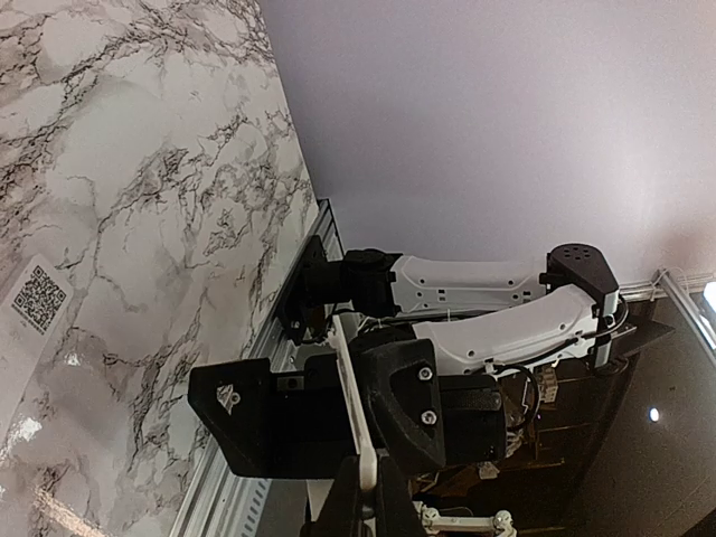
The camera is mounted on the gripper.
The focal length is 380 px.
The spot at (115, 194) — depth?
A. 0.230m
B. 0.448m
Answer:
A.
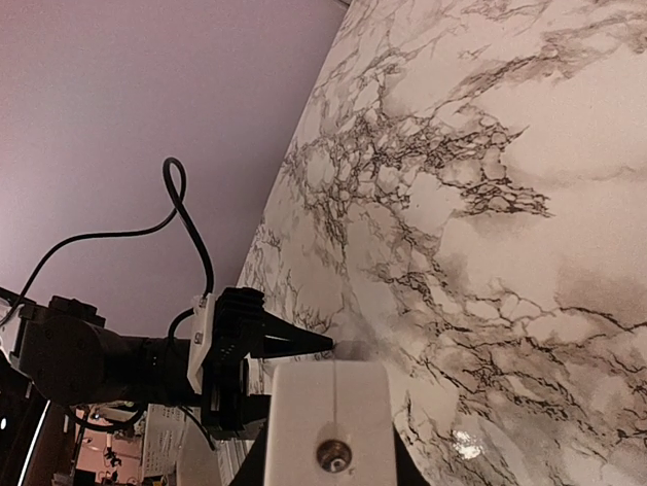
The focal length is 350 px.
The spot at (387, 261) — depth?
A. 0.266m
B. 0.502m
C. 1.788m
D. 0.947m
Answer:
A.
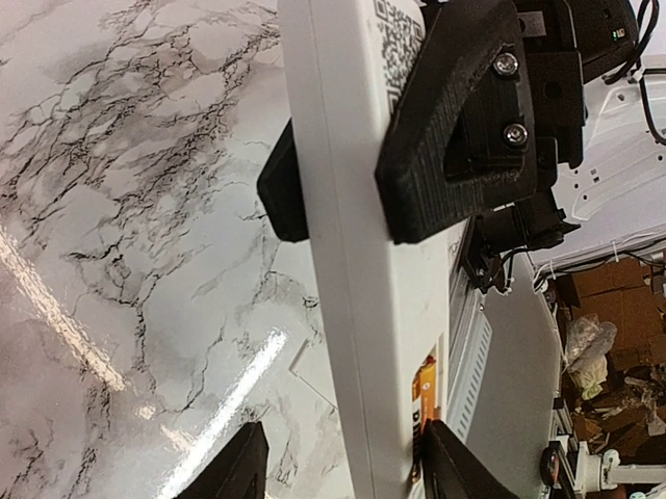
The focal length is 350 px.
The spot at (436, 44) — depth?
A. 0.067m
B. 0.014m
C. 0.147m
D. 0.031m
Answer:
A.
